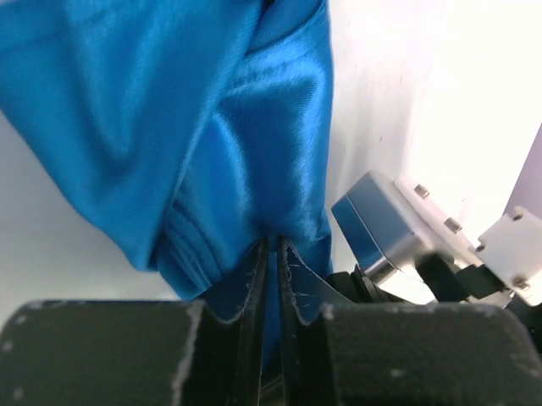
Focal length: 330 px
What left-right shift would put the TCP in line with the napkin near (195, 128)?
left: 22 mm
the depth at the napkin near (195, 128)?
101 mm
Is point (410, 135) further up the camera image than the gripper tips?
yes
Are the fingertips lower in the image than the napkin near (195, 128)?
yes
